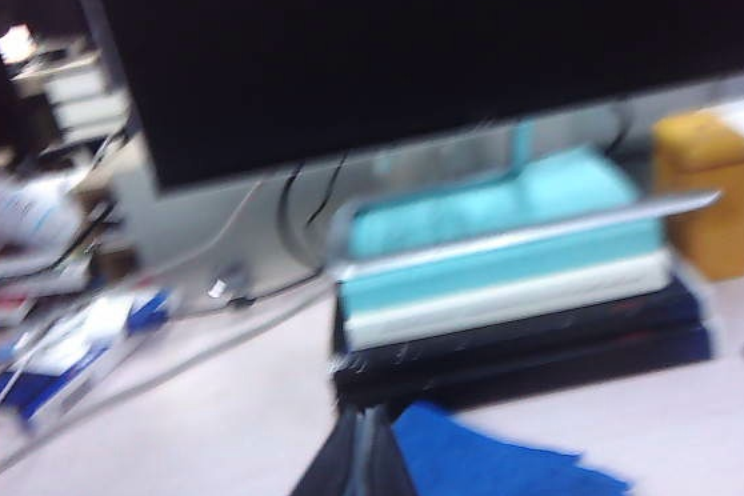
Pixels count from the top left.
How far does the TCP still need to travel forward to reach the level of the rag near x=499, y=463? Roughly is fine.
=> The remaining forward travel before the fingers are even with the rag near x=499, y=463 is 18 centimetres.
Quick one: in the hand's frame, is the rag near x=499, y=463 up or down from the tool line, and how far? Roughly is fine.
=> The up/down offset of the rag near x=499, y=463 from the tool axis, in gripper coordinates, is 29 centimetres down.
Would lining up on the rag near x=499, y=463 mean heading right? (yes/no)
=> yes
